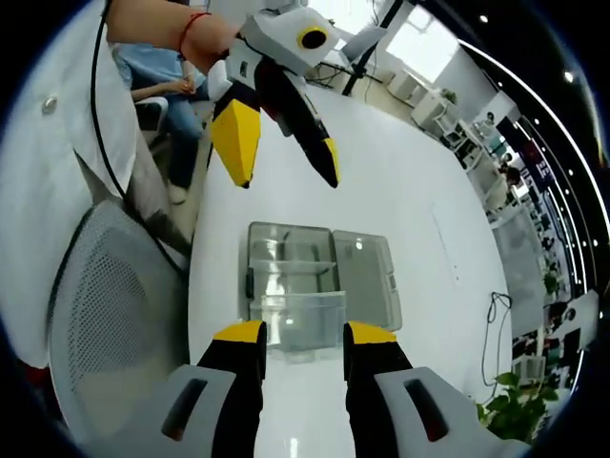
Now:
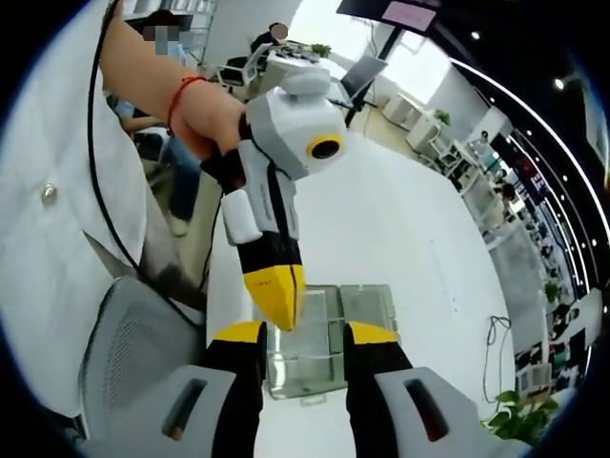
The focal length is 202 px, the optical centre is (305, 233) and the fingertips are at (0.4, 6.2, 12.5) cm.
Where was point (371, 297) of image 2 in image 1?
[367, 248]
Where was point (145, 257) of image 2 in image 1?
[132, 193]
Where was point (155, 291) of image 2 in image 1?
[141, 226]
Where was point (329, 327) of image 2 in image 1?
[320, 275]
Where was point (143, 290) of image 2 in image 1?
[123, 218]
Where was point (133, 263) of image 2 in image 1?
[123, 195]
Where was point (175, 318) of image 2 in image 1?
[157, 254]
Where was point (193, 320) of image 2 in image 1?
[176, 261]
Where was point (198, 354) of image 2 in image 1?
[180, 300]
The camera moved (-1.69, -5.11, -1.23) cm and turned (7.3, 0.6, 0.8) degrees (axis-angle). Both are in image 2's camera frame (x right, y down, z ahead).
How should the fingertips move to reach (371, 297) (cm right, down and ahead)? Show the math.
Same point in image 1: (367, 248)
Lens distortion: too large to triangulate
Estimated depth ≈ 33.5 cm
Right of the camera ≈ 11.7 cm
Down from the camera ≈ 11.4 cm
From the fingertips = (right, down, depth) - fingertips = (11.7, 11.4, 33.5) - (0.4, 6.2, 12.5) = (11.3, 5.2, 21.0) cm
Is that point where the fingertips would close? no
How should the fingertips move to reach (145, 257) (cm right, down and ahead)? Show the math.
Same point in image 1: (132, 193)
Lens distortion: too large to triangulate
Estimated depth ≈ 20.2 cm
Right of the camera ≈ -21.0 cm
Down from the camera ≈ 3.1 cm
From the fingertips = (right, down, depth) - fingertips = (-21.0, 3.1, 20.2) - (0.4, 6.2, 12.5) = (-21.4, -3.1, 7.7) cm
Is that point where the fingertips would close? no
